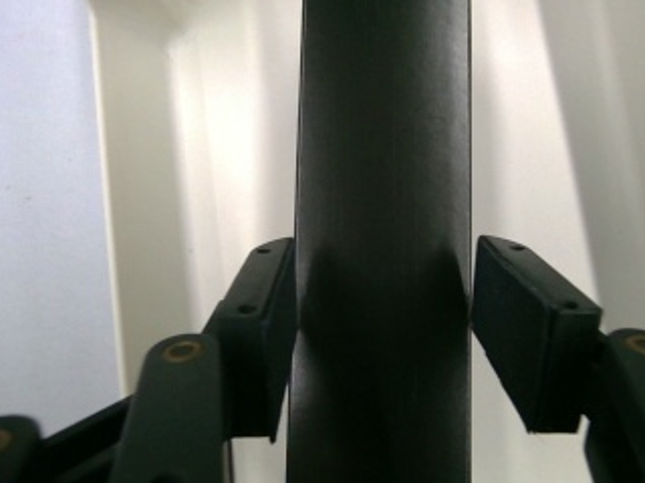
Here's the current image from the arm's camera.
- Please report how much more distance separates the camera from the spot at pixel (x=273, y=224) than from the spot at pixel (x=466, y=151).
A. 4.2 centimeters
B. 7.5 centimeters
- B.
- Give me the range from the camera to the spot at pixel (x=450, y=443).
A. 9.3 centimeters
B. 40.0 centimeters
C. 24.6 centimeters
D. 15.1 centimeters
- A.
- Which is nearest the camera out of the spot at pixel (x=639, y=178) and the spot at pixel (x=462, y=371)?
A. the spot at pixel (x=639, y=178)
B. the spot at pixel (x=462, y=371)
- B.
- Which object lies further away from the lens, the spot at pixel (x=396, y=147) or the spot at pixel (x=261, y=87)?
A. the spot at pixel (x=261, y=87)
B. the spot at pixel (x=396, y=147)
- A.
- Give an estimate of the distance between the spot at pixel (x=639, y=178) and the spot at pixel (x=273, y=224).
A. 30.2 centimeters
B. 64.6 centimeters
C. 6.6 centimeters
D. 14.1 centimeters
- D.
- Let me check the distance from the spot at pixel (x=261, y=87) to the spot at pixel (x=396, y=147).
A. 4.7 centimeters
B. 10.1 centimeters
- B.
